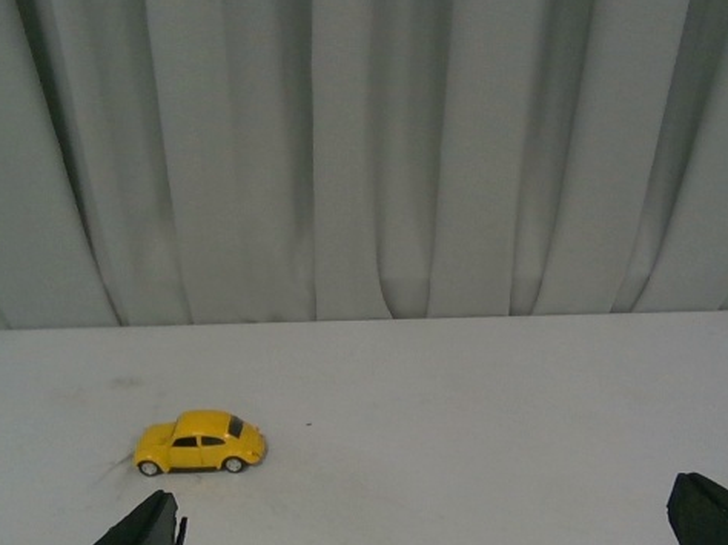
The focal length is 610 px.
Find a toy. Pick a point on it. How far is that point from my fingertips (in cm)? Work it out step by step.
Where the fingertips would meet: pixel (397, 494), depth ≈ 10.0 cm
Toy: pixel (206, 438), depth ≈ 45.5 cm
Ahead = object depth - fingertip depth = 45.5 - 10.0 = 35.5 cm
Right of the fingertips ≈ -11.4 cm
Down from the fingertips ≈ 3.8 cm
Total distance = √(ahead² + right² + down²) = √(35.5² + (-11.4)² + 3.8²) = 37.5 cm
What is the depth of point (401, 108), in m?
0.565
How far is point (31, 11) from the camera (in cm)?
50.9
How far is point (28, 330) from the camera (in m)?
0.696
